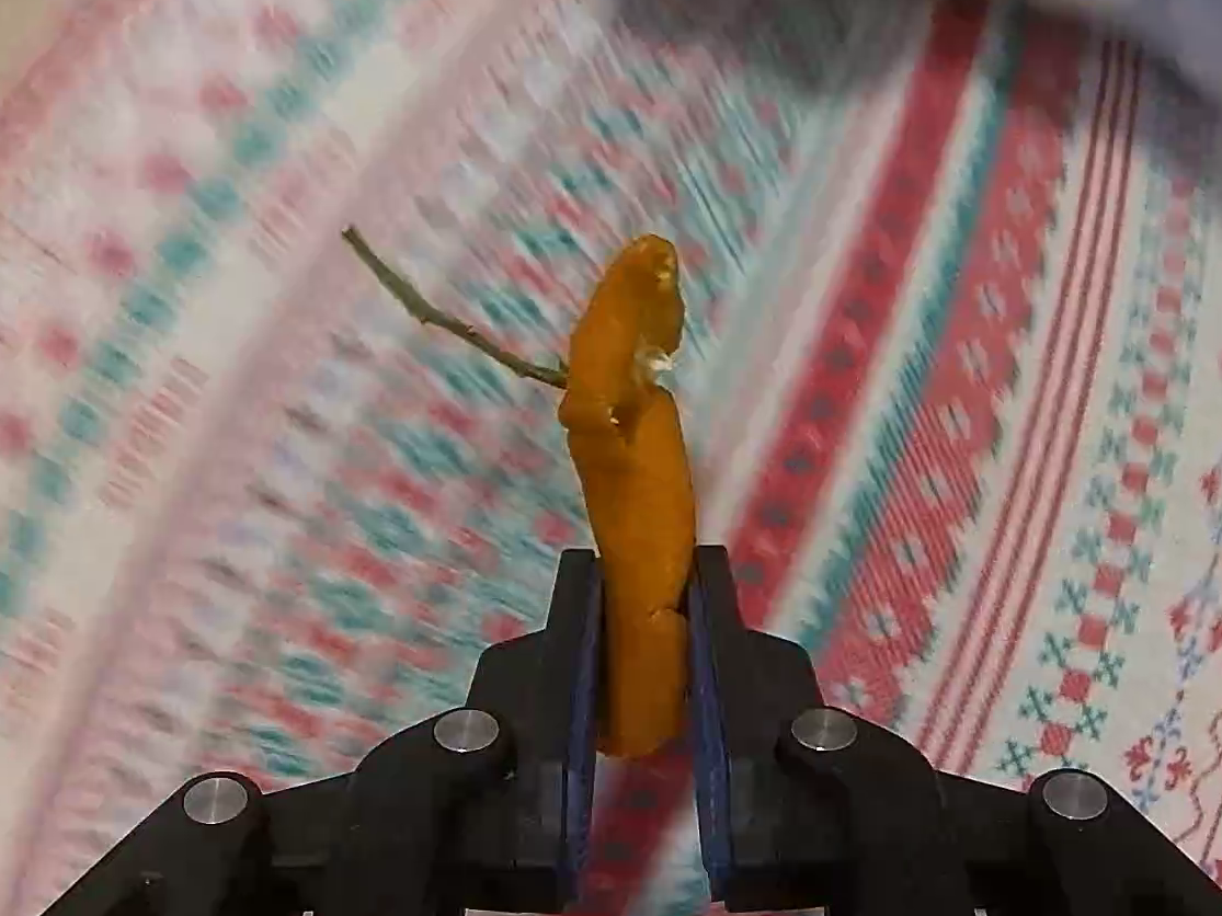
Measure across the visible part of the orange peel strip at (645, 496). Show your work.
Real size ~ 1.6 cm
Edges: (583, 500), (695, 493)
Size in pixels = sqrt((695 - 583)**2 + (500 - 493)**2) = 112 px
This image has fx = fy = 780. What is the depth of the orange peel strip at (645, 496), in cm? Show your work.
Distance from the camera = focal length * real size / size in pixels = 780 * 1.6 / 112 = 11.1 cm
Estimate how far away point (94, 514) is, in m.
0.16
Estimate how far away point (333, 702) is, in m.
0.14
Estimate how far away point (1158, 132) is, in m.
0.18
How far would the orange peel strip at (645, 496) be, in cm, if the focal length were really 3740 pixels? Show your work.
Distance from the camera = focal length * real size / size in pixels = 3740 * 1.6 / 112 = 53.4 cm
